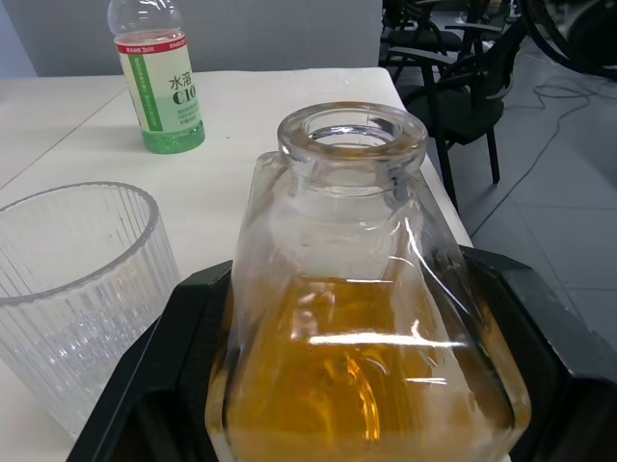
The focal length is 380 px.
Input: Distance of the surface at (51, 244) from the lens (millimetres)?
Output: 156
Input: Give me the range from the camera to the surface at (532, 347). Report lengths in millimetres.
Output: 62
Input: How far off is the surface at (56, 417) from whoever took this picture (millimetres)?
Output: 151
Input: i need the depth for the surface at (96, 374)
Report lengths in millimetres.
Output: 133
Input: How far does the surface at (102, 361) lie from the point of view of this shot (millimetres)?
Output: 130
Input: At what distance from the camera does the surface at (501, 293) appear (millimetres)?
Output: 70
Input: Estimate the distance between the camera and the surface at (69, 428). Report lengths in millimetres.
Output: 155
